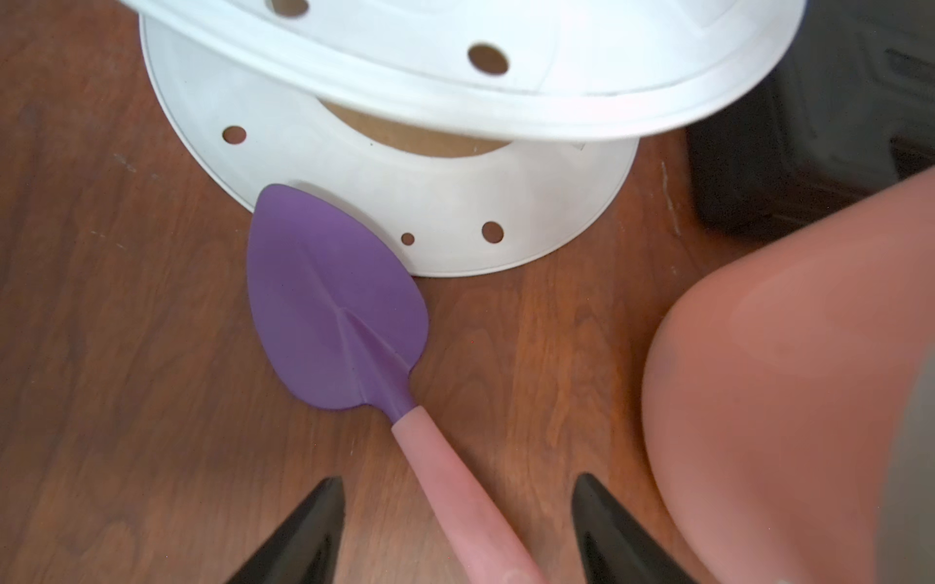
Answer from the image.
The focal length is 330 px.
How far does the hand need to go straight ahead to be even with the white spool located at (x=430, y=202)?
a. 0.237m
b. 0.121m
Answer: b
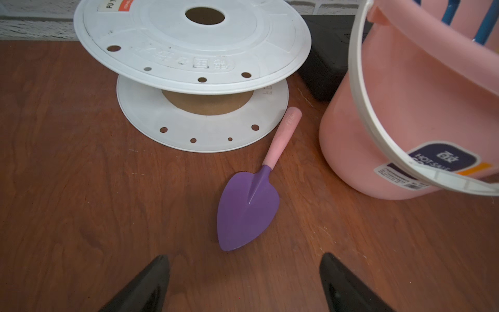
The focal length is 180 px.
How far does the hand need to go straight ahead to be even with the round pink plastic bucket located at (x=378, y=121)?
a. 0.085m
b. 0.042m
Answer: a
